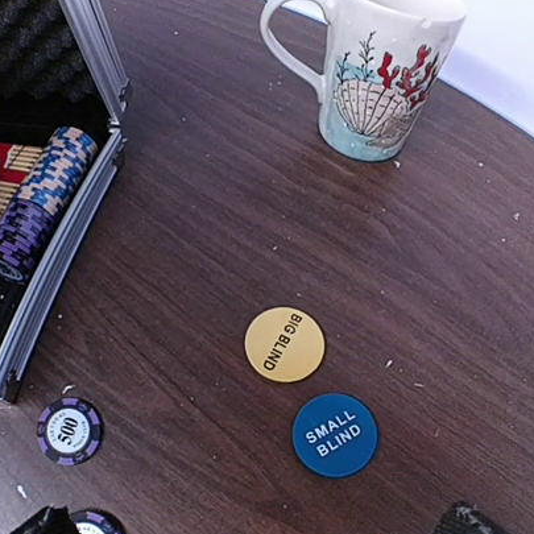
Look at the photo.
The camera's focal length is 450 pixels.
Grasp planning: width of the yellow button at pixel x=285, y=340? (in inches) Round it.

about 2 in

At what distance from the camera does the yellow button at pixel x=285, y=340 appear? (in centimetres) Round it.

about 27 cm

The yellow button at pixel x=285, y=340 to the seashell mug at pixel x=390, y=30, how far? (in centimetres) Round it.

about 20 cm

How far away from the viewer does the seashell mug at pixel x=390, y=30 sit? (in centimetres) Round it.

about 23 cm

